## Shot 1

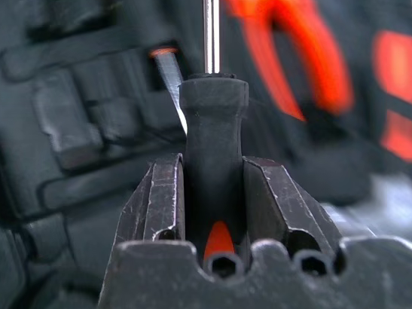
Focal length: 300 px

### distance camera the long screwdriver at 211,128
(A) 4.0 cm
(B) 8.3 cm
(B) 8.3 cm

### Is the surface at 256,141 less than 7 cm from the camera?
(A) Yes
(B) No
(B) No

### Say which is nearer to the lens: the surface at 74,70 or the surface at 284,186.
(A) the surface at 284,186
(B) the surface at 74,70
(A) the surface at 284,186

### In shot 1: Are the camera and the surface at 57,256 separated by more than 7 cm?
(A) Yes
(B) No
(A) Yes

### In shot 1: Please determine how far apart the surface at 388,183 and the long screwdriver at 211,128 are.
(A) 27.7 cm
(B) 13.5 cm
(B) 13.5 cm

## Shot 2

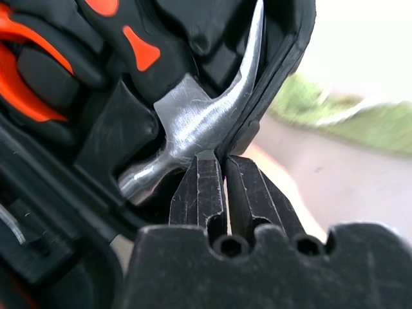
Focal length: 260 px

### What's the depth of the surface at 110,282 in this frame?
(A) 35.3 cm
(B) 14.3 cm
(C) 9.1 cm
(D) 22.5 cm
(B) 14.3 cm

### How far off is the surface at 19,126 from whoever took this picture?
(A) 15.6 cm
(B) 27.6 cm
(A) 15.6 cm

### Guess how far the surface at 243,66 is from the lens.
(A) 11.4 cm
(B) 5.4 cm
(A) 11.4 cm

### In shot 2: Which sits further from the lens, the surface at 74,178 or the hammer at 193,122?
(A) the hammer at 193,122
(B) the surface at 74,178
(B) the surface at 74,178

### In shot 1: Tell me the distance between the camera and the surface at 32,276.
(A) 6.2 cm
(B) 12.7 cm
(B) 12.7 cm

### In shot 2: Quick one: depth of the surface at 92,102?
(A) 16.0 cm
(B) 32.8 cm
(A) 16.0 cm

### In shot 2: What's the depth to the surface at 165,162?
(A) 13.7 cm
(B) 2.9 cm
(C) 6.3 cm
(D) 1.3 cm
(A) 13.7 cm

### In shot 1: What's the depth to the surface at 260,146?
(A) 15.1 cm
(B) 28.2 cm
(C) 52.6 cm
(A) 15.1 cm

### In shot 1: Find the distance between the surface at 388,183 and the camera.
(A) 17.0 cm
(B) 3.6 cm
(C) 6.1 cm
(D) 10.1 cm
(A) 17.0 cm

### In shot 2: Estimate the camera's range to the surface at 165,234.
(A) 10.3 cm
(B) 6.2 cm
(B) 6.2 cm

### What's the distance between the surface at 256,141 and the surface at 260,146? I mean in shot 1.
0.3 cm.

